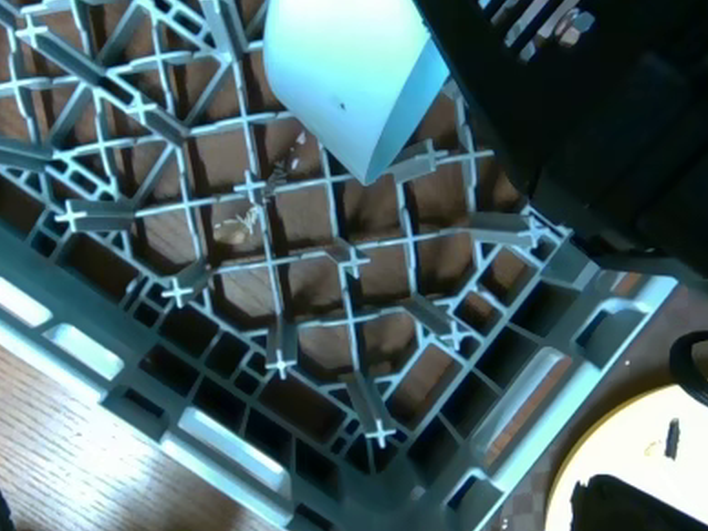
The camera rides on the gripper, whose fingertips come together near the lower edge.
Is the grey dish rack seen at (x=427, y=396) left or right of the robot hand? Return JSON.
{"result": "right"}
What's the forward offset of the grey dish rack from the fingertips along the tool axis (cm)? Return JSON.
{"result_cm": 21}
